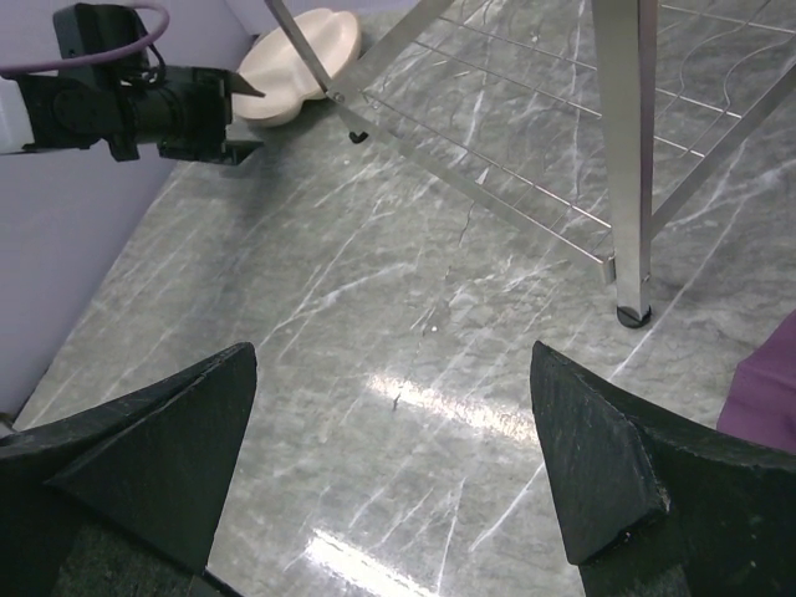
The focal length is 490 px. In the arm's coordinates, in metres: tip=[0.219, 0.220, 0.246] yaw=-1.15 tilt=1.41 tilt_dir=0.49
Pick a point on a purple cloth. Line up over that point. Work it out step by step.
Purple cloth: pixel (759, 413)
Going straight down, the gripper lands at: (548, 479)
Error right in the image: about 0.133 m
Error up in the image: about 0.027 m
Image right, in the arm's axes = (cos(yaw), sin(yaw)) = (cos(-1.15), sin(-1.15)) = (0.408, -0.913)
Image up, in the arm's axes = (-sin(yaw), cos(yaw)) = (0.913, 0.408)
Move = error right * image right + error up * image up = 0.133 * (0.408, -0.913) + 0.027 * (0.913, 0.408) = (0.079, -0.110) m
Goal = tip + move = (0.219, 0.220) + (0.079, -0.110) = (0.298, 0.110) m
Length of the move = sqrt(0.079^2 + (-0.110)^2) = 0.135 m
Already lined up (within 0.02 m)? 0.135 >= 0.02, so no
